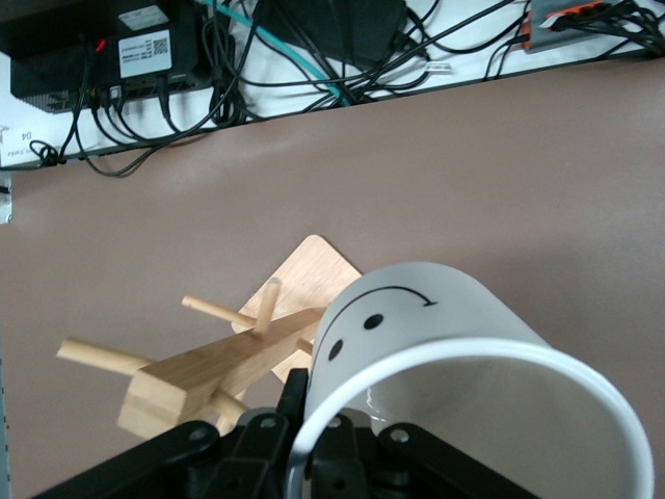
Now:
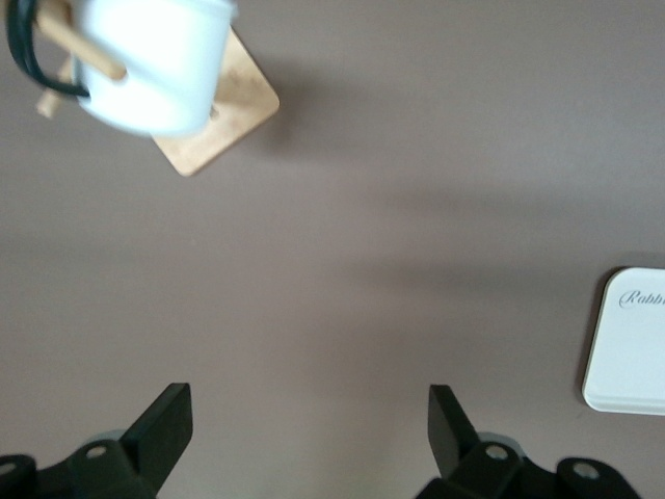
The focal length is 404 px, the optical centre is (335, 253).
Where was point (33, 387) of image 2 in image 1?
out of view
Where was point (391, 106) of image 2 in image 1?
[527, 300]
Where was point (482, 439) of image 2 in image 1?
on the gripper
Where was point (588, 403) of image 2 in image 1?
out of view
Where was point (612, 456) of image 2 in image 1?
out of view
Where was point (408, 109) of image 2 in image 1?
[548, 299]
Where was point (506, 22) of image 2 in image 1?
[631, 190]
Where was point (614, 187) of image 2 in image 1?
out of view
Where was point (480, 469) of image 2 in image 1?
on the gripper
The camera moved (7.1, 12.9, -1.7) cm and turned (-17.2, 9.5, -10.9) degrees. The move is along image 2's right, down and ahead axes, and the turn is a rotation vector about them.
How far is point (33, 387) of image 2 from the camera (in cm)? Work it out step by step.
Same point in image 1: out of view, so can't triangulate
Depth ≈ 60.2 cm
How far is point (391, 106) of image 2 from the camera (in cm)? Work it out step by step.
Same point in image 1: (527, 300)
Lens distortion: small
With the camera's turn undone = (527, 300) rotated by (17.2, -9.5, 10.9) degrees = (450, 206)
Disparity in y = 206 - 106 = 100 px
Pixels from centre = 206 - 253 = -47 px
Depth = (focal length · move down - pixels from centre · move ahead) / disparity = (404 · 12.9 - (-47) · (-1.7)) / 100 = (5211.6 - 79.9) / 100 = 5131.7 / 100 = 51.3 cm
